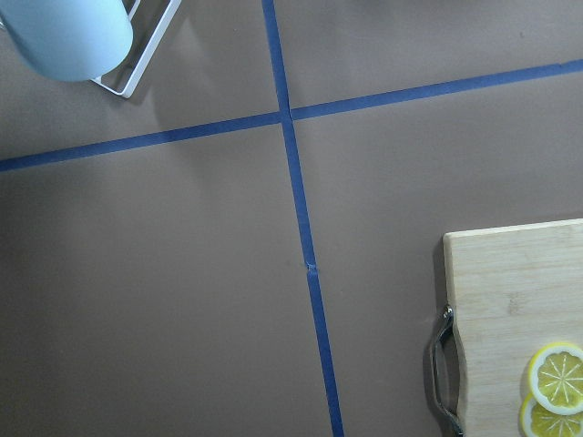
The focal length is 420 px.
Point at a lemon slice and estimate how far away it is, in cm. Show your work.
Position in the image: (556, 369)
Opposite edges: (555, 343), (555, 413)
Size in pixels = 413 - 343 = 70 px
True size ~ 5.4 cm
Depth = focal length * true size / size in pixels = 420 * 5.4 / 70 = 32.4 cm
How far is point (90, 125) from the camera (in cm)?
37.5
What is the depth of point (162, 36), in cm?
36.8
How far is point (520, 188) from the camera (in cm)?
36.3
